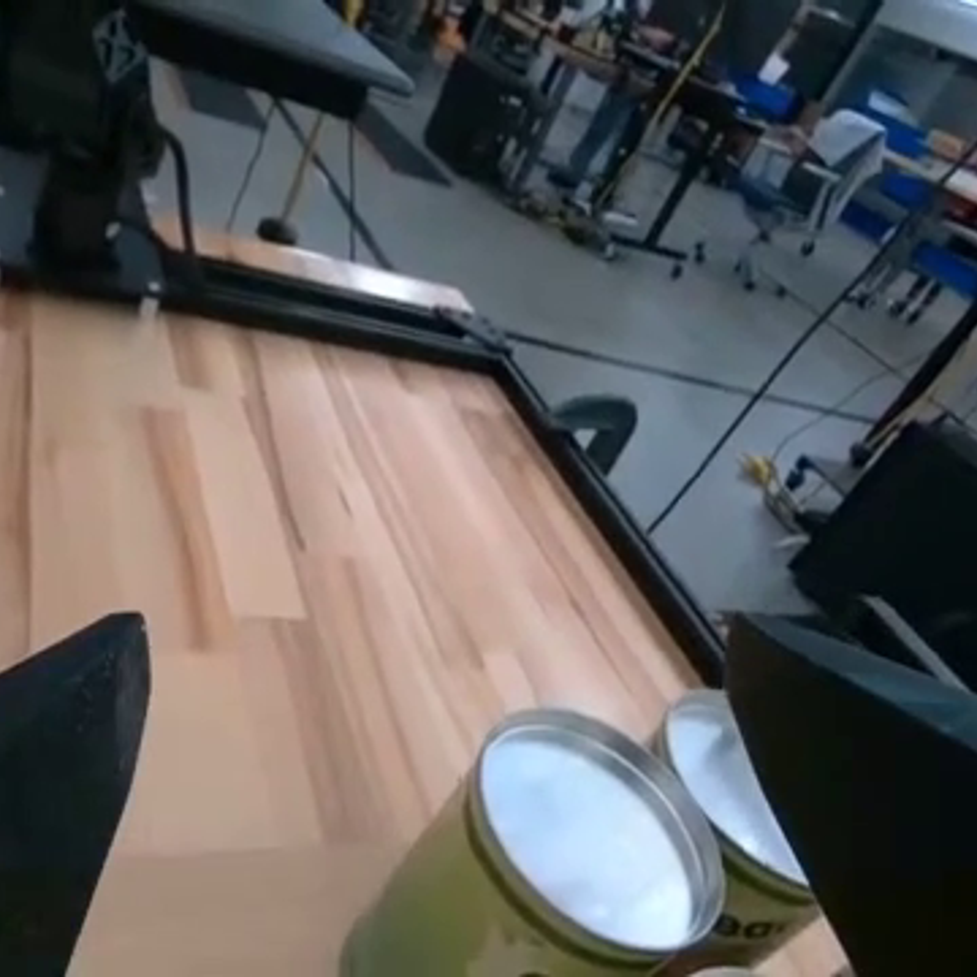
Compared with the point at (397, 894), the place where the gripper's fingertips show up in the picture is higher.
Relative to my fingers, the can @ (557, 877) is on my right.
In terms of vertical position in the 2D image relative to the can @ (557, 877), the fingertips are further up.
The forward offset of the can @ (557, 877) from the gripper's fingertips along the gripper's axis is 6 cm.
